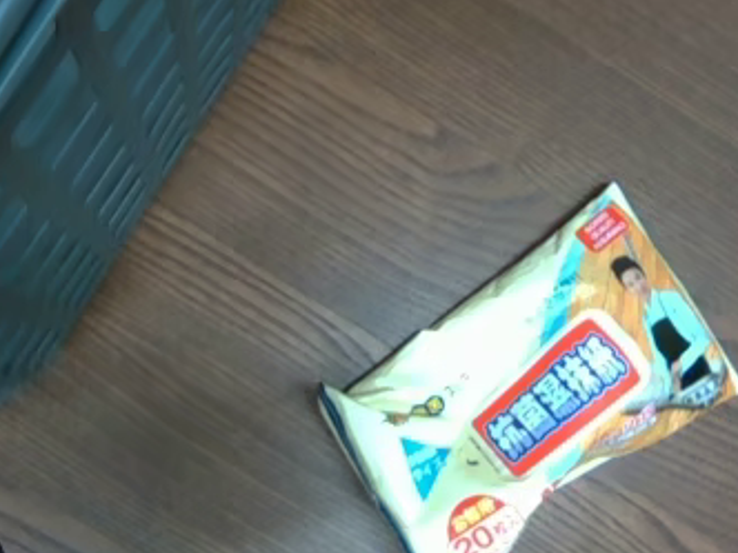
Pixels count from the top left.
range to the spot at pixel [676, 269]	419 mm.
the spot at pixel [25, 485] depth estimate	363 mm.
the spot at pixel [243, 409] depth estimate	381 mm.
